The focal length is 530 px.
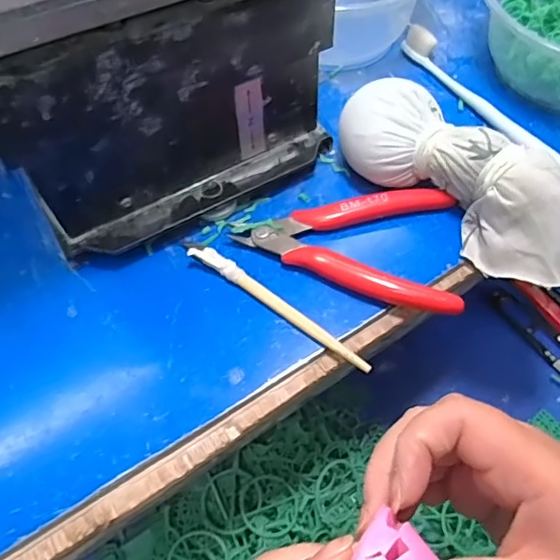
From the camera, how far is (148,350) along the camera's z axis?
0.263 meters

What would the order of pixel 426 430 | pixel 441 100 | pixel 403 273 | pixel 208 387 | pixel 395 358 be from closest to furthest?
pixel 426 430 → pixel 208 387 → pixel 403 273 → pixel 441 100 → pixel 395 358

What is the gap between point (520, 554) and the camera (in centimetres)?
17.7

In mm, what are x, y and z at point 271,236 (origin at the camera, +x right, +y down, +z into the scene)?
(-4, -23, 283)

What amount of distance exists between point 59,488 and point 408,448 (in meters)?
0.146

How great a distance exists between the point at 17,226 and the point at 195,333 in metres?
0.119

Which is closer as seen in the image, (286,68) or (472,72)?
(286,68)

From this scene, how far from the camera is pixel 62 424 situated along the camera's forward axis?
0.246m

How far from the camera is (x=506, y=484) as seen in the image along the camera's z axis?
0.177 meters

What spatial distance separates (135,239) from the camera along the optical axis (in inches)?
10.84

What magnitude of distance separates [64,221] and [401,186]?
0.175m

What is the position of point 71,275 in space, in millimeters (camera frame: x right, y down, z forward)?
(-106, -3, 285)

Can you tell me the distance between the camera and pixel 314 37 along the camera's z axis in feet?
0.815

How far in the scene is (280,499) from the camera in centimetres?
33.2

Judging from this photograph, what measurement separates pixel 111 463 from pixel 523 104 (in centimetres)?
31.6

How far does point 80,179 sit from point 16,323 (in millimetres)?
78

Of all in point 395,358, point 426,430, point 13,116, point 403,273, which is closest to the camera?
point 426,430

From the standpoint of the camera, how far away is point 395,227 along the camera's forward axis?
289 mm

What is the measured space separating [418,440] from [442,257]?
0.124 metres

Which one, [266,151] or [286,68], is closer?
[286,68]

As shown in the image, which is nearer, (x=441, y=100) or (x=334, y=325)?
(x=334, y=325)

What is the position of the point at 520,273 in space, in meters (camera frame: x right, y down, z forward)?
(0.127, -0.003, 0.269)

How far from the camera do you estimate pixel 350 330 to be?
26.1 cm
